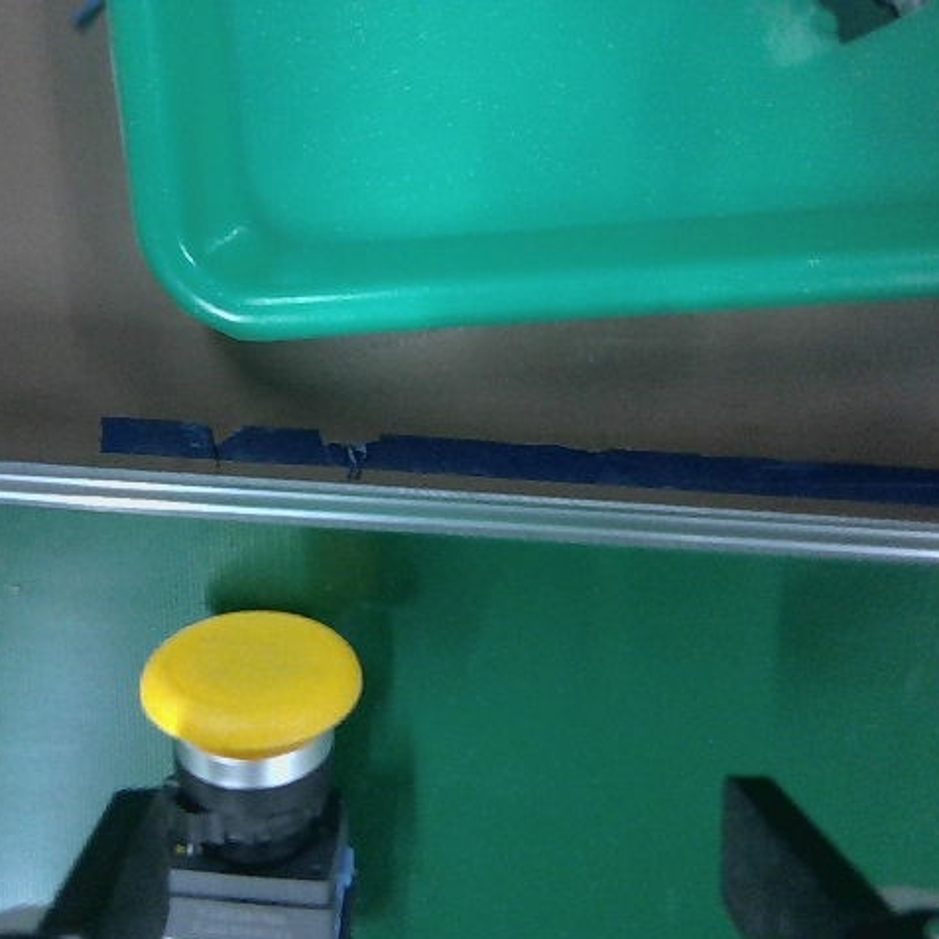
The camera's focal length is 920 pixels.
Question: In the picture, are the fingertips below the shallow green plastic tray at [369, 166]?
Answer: yes

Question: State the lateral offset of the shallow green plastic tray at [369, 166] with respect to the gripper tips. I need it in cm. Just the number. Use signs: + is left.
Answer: 1.2

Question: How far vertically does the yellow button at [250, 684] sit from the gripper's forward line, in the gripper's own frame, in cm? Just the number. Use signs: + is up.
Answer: 1.8

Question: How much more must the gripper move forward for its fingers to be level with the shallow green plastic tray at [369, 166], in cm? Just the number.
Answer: 7.8

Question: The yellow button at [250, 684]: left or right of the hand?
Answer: left

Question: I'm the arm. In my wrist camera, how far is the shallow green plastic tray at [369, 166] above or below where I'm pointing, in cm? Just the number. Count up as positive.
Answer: 12.5

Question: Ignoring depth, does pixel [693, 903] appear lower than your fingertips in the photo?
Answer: yes

